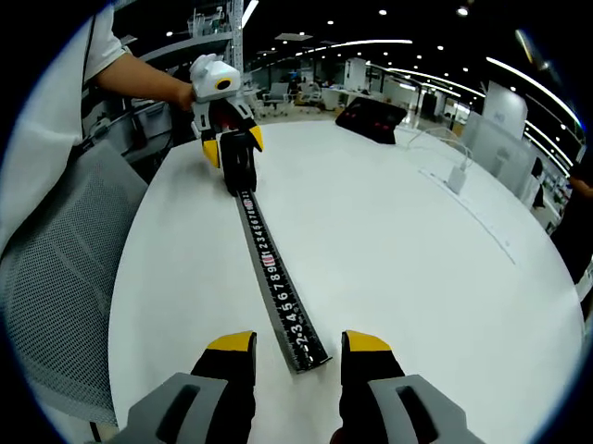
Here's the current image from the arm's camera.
The estimated depth of the point at x=330, y=126 from the camera is 596 millimeters.
From the lens, the point at x=324, y=144 is about 445 millimeters away.
Measured in 3D, the distance from the case @ x=238, y=156 to the blade @ x=277, y=287 is 191 millimeters.
The case @ x=238, y=156 appears at a camera distance of 252 millimeters.
The real-world distance between the point at x=197, y=95 and the point at x=397, y=289 is approximately 387 millimeters.
In the depth comparison of the point at x=277, y=130 and the blade @ x=277, y=287, the closer one is the blade @ x=277, y=287.
Checking the point at x=397, y=289 against the point at x=440, y=212, the farther from the camera turns out to be the point at x=440, y=212.
In this photo, of the point at x=194, y=153 and the point at x=197, y=95, the more distant one is the point at x=194, y=153.
